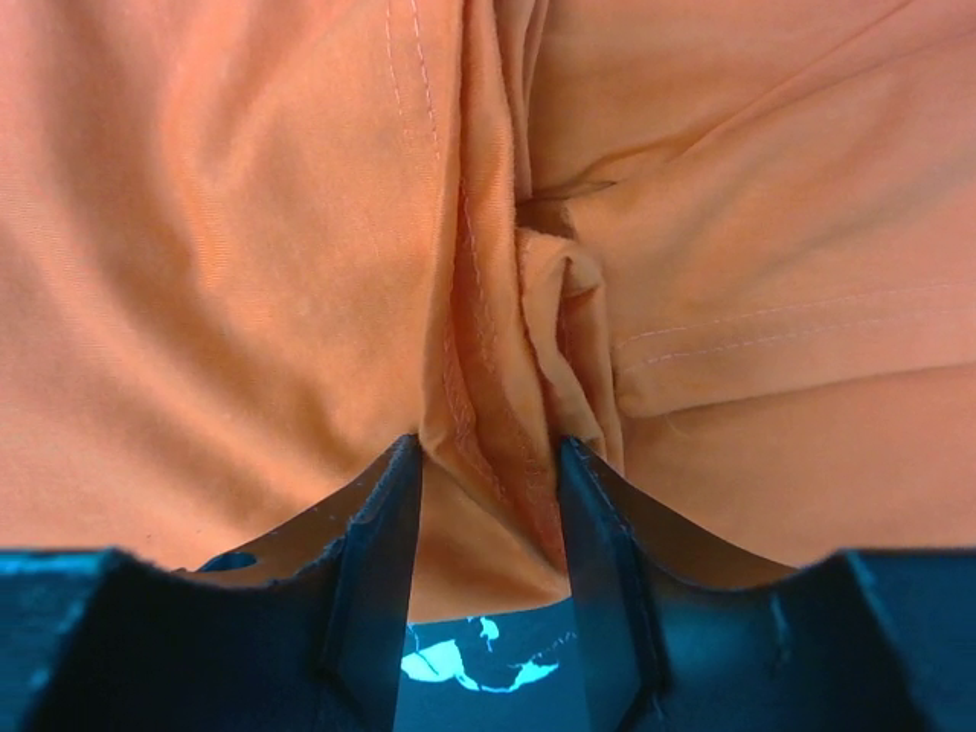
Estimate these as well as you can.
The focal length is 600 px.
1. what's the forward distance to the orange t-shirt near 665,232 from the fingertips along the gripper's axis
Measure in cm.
1.8cm in the pointing direction.
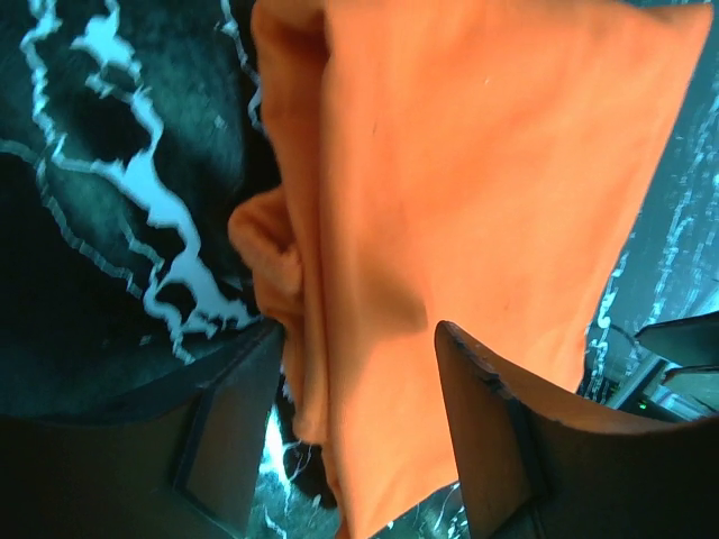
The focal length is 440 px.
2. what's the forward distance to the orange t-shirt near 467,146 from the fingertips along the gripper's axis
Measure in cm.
4.4cm in the pointing direction.
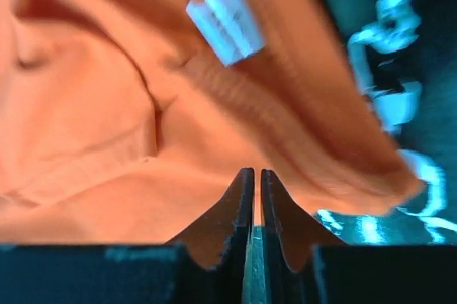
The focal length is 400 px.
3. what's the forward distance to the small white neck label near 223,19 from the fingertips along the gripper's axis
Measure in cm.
4.3cm in the pointing direction.
